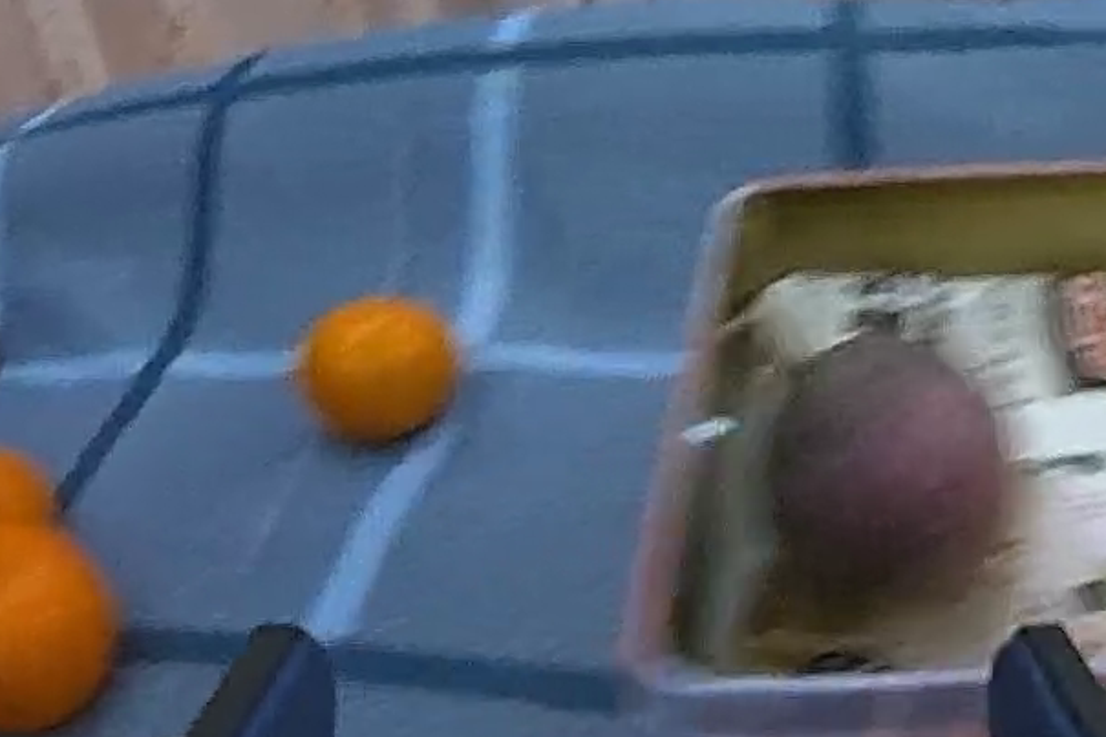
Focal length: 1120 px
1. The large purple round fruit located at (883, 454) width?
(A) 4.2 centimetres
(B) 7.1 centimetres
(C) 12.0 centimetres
A
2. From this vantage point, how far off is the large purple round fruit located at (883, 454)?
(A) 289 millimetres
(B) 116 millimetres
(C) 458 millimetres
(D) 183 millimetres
D
